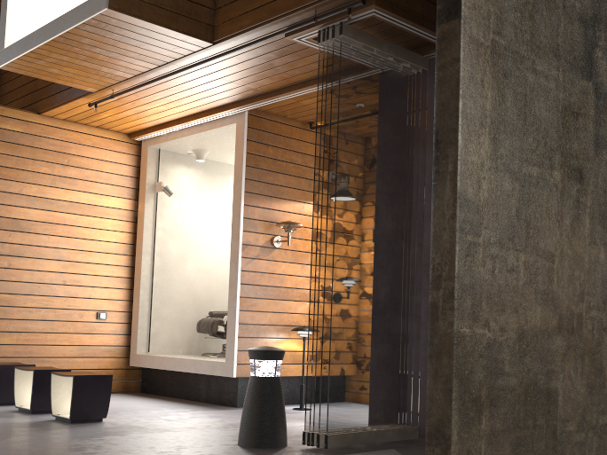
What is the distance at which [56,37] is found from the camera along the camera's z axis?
641cm

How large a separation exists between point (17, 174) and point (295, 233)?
120 inches

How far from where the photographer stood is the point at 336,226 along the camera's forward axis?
5.44 m

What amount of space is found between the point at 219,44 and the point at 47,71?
6.16 ft

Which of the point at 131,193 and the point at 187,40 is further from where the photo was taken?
the point at 131,193

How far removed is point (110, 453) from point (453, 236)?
2702 mm

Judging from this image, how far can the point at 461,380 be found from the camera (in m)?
3.58

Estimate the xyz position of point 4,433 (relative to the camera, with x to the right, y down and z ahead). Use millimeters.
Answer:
(-2156, 1489, 5696)

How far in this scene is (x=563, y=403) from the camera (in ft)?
13.7

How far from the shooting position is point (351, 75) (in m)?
5.65

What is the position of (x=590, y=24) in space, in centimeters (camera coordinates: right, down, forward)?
(169, -119, 462)

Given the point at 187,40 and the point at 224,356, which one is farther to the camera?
the point at 224,356

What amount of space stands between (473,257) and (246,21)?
3176mm

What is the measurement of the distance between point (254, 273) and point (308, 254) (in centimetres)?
78

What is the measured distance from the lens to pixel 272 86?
291 inches

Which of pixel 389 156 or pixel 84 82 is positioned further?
pixel 84 82

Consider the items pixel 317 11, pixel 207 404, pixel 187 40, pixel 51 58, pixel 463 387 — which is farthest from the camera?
pixel 207 404

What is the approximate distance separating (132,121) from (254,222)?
1.97m

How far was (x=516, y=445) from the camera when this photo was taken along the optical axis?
3846 millimetres

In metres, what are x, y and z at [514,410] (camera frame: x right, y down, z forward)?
(1.05, 0.91, 3.85)

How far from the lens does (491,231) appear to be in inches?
150

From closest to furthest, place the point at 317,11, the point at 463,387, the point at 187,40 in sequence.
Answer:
the point at 463,387
the point at 317,11
the point at 187,40

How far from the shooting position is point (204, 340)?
9.80 metres
